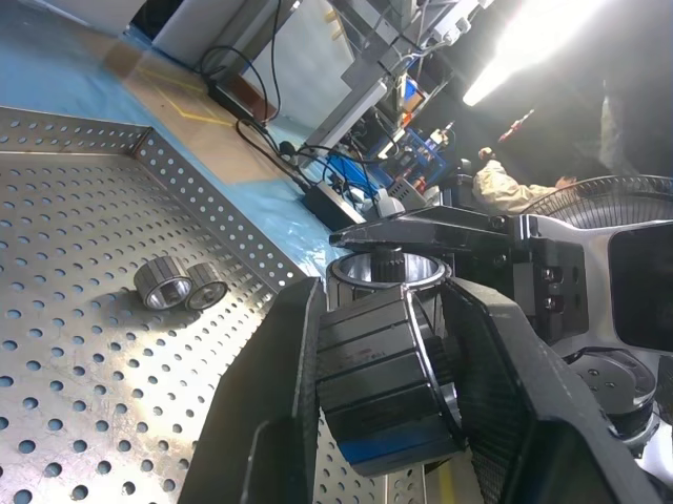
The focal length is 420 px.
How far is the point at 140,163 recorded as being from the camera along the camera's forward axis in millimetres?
427

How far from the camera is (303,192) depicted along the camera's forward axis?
872 millimetres

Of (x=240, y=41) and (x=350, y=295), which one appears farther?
(x=240, y=41)

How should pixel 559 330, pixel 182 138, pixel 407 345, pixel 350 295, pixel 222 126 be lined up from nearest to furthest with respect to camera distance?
pixel 407 345, pixel 350 295, pixel 559 330, pixel 182 138, pixel 222 126

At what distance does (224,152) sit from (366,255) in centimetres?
58.8

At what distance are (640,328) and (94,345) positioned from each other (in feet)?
0.885

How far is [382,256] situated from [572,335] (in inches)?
3.91

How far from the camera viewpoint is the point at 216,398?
0.064 m

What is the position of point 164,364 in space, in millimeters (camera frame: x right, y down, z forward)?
(-106, 70, 253)

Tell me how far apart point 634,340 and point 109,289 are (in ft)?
0.956

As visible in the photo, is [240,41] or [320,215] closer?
[320,215]

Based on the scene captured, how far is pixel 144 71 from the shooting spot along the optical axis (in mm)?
657

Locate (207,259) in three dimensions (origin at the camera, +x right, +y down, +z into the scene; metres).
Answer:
(-0.120, 0.007, 0.385)

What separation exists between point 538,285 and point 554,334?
1.9 centimetres

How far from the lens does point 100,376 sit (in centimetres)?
21.5

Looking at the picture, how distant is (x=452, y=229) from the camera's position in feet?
0.459

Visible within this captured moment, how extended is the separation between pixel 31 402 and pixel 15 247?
102 mm

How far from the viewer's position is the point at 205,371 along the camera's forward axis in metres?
0.276

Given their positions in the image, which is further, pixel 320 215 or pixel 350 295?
pixel 320 215

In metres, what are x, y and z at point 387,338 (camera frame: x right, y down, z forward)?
(0.011, 0.018, 0.086)

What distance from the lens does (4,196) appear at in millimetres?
258

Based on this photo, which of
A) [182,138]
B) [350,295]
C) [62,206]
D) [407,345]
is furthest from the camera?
[182,138]

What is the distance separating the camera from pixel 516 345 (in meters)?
0.067
